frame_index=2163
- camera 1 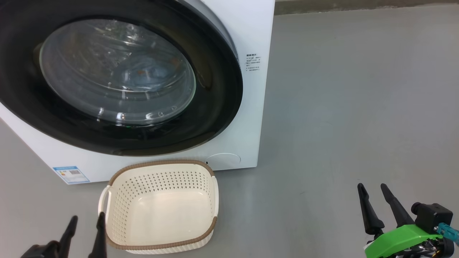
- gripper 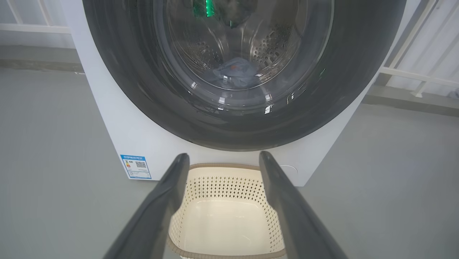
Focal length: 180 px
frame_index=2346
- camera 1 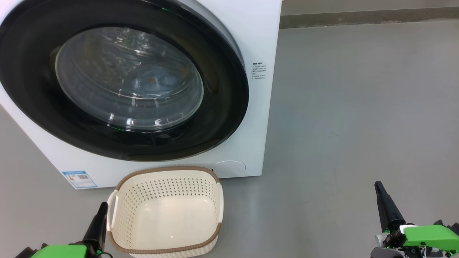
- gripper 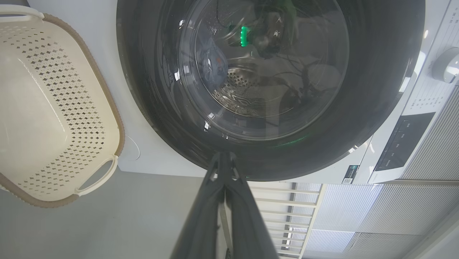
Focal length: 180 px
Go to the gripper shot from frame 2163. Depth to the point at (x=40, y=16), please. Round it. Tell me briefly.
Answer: Its depth is about 93 centimeters.
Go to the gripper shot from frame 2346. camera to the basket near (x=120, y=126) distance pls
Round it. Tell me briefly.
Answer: The camera is 41 centimeters from the basket near (x=120, y=126).
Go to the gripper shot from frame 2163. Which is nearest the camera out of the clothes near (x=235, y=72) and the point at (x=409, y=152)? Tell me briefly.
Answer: It's the clothes near (x=235, y=72).
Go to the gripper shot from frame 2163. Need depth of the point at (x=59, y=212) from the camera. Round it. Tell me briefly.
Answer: It's about 46 centimeters away.
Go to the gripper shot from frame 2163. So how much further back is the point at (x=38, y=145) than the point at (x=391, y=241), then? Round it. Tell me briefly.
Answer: Just about 13 centimeters.
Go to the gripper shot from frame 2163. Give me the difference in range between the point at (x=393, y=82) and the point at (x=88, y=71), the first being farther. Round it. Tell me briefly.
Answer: 96 centimeters, approximately.
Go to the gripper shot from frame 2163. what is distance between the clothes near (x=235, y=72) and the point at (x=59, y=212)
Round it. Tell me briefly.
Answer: I get 61 centimeters.
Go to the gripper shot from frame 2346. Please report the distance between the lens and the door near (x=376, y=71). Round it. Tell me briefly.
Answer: 26 centimeters.
